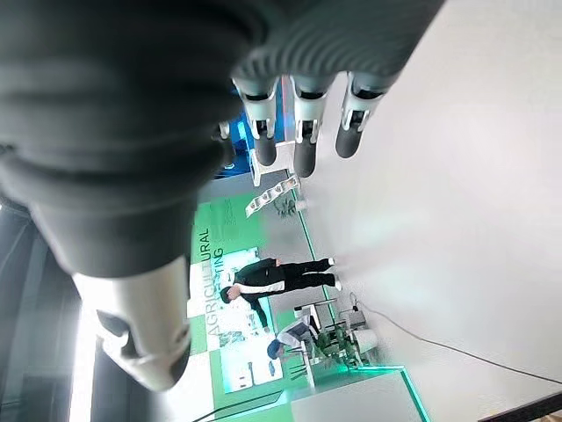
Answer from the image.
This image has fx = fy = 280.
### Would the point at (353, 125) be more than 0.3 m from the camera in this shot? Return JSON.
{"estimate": false}

